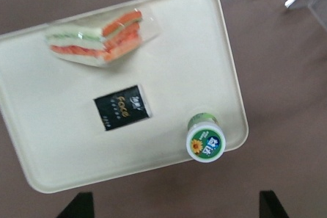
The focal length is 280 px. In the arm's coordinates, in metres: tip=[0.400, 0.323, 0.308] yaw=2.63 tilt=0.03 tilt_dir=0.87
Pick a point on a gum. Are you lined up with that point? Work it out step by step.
Gum: pixel (205, 139)
Spot straight below the gripper: (193, 98)
Gap right in the picture ≈ 0.019 m
Gap up in the picture ≈ -0.043 m
Picture right, in the arm's axes = (cos(yaw), sin(yaw)) = (cos(2.63), sin(2.63)) = (-0.872, 0.490)
Picture up, in the arm's axes = (-sin(yaw), cos(yaw)) = (-0.490, -0.872)
Move = gap right × picture right + gap up × picture up = 0.019 × (-0.872, 0.490) + (-0.043) × (-0.490, -0.872) = (0.005, 0.047) m
Goal = tip + move = (0.400, 0.323) + (0.005, 0.047) = (0.405, 0.370) m
Length of the move = √(0.005² + 0.047²) = 0.047 m
Lined up (within 0.02 m)? 0.047 ≥ 0.02, so no
